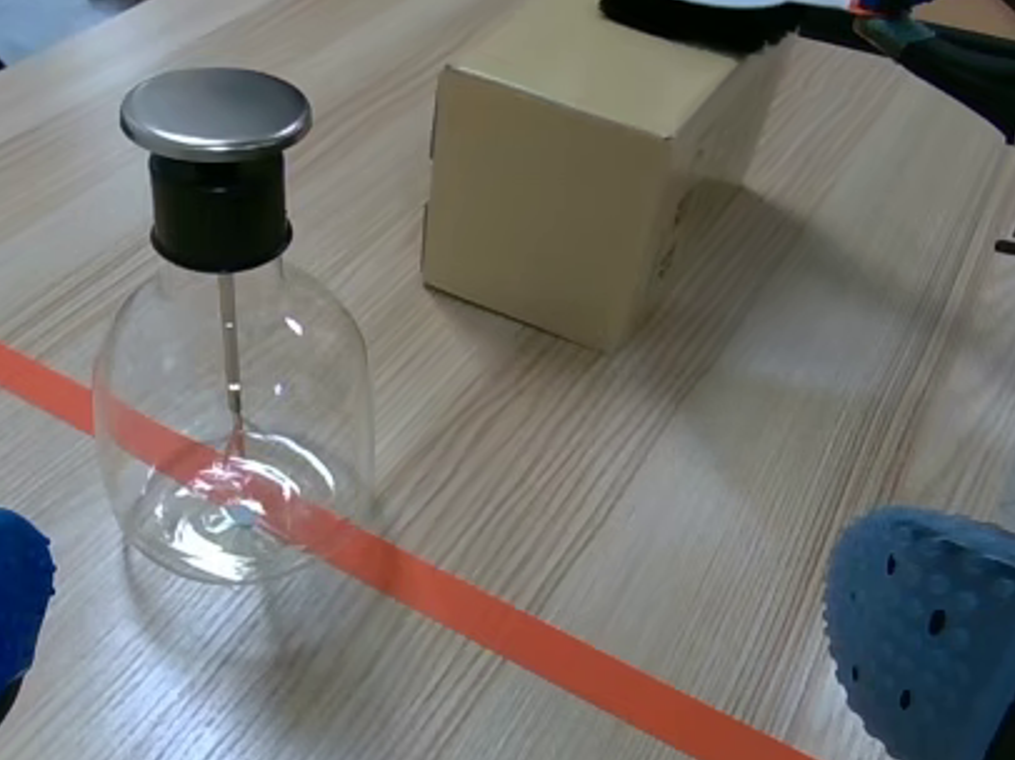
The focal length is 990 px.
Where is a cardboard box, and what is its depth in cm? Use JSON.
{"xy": [591, 138], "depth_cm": 36.7}
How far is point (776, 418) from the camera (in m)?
0.404
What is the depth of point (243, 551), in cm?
33.0
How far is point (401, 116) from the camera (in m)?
0.569
